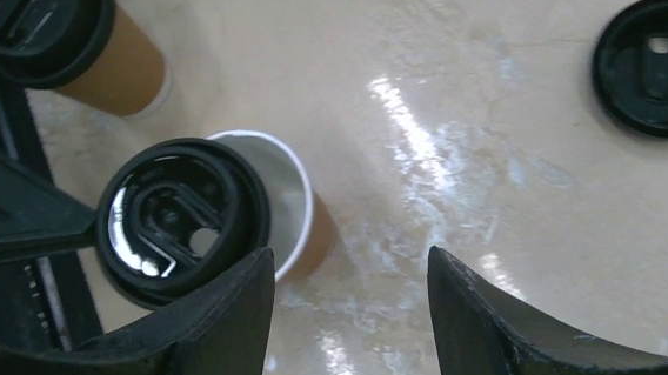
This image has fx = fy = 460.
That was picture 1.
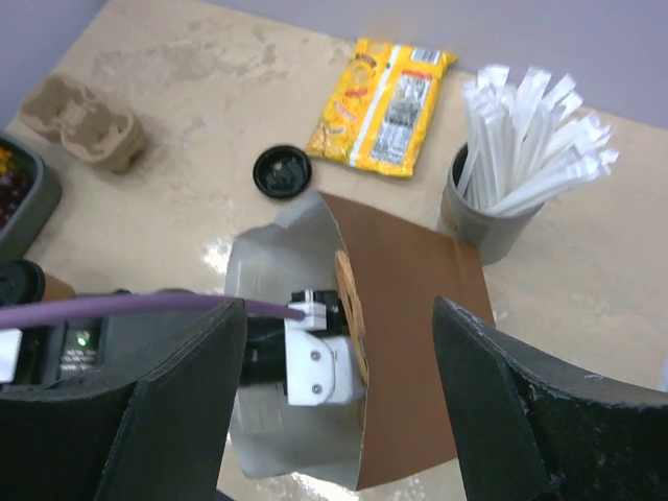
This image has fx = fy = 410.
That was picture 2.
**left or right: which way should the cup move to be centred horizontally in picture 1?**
right

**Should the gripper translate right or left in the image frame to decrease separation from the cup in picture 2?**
right

